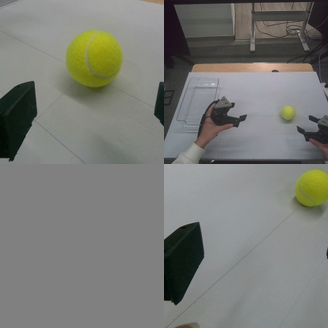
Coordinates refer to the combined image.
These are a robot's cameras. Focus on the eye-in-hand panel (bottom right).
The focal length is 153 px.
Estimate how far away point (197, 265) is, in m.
0.095
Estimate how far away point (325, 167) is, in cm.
42.6
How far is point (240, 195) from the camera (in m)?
0.295
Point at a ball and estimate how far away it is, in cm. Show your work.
Position in the image: (313, 187)
Edges: (314, 169), (314, 206)
Span in the image = 206 - 169 = 37 px
Actual span ≈ 6.5 cm
Distance = focal length * actual span / span in the image = 153 * 6.5 / 37 = 26.9 cm
